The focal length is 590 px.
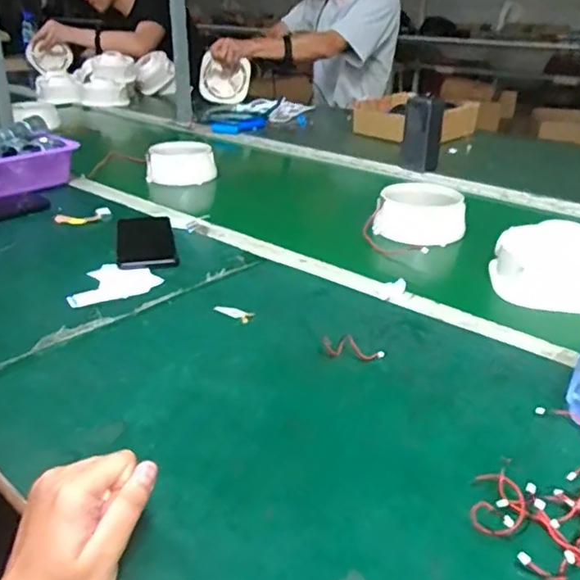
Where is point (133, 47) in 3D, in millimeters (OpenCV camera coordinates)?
(-571, -888, 2140)

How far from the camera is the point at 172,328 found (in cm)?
58.7

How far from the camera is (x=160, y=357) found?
53.7 centimetres

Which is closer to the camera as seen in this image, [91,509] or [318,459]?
[91,509]

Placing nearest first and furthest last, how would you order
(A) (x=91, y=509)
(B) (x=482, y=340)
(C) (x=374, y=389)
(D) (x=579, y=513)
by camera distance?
(A) (x=91, y=509), (D) (x=579, y=513), (C) (x=374, y=389), (B) (x=482, y=340)

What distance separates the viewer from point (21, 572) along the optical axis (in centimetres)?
30.3

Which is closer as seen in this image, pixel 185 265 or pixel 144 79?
pixel 185 265

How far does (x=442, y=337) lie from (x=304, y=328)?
0.447ft

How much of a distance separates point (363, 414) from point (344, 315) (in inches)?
6.56

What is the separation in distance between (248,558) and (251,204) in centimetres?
169.0

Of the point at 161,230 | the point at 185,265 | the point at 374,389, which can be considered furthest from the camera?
the point at 161,230

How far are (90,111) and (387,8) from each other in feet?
3.176

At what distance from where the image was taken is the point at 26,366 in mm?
522

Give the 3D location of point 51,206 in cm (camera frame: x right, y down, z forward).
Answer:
(-36.6, -12.7, 89.2)

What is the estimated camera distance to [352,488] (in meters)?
0.395

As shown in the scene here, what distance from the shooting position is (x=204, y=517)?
373mm

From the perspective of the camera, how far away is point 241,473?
412 mm

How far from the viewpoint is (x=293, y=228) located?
6.988 feet

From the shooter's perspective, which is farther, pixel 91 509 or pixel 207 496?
pixel 207 496

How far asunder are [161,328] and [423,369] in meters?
0.257

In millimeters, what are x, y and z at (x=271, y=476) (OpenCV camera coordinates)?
(-13, 130, 409)

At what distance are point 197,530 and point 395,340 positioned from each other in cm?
28.2

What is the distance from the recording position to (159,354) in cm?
54.3
